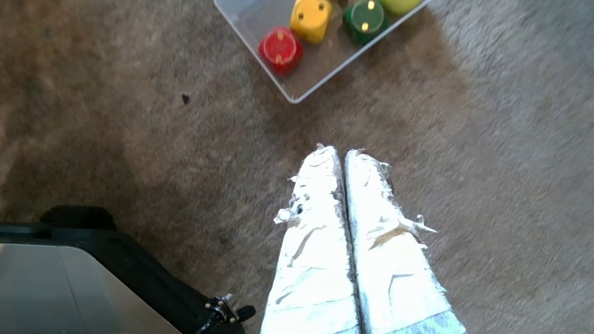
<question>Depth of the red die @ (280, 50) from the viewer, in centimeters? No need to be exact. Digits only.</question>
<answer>55</answer>
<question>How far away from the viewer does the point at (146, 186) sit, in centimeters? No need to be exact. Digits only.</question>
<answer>62</answer>
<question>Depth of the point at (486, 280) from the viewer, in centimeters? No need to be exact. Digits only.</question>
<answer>61</answer>
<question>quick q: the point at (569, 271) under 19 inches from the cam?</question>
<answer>no</answer>
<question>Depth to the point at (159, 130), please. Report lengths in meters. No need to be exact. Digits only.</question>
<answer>0.62</answer>
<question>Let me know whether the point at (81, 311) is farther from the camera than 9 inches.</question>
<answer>yes</answer>
